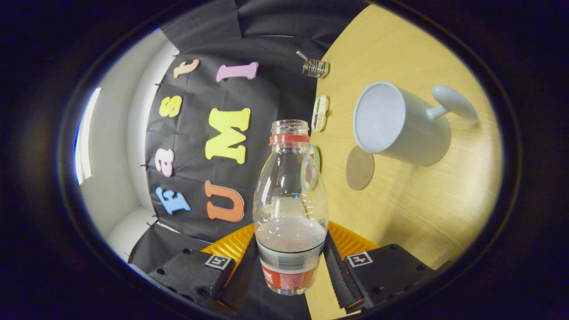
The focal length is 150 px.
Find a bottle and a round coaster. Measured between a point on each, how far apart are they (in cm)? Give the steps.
Bottle: at (289, 198), depth: about 9.4 cm
Round coaster: at (360, 158), depth: about 29.5 cm
Gap across the image: about 16.4 cm
Depth gap = 29.5 - 9.4 = 20.1 cm
Distance = sqrt(gap across the image^2 + depth gap^2) = sqrt(16.4^2 + 20.1^2) = 25.9 cm
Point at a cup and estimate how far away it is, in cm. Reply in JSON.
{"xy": [402, 128], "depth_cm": 7.2}
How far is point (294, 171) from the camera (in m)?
0.10
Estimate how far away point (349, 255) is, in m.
0.07
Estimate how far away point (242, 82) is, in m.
0.72
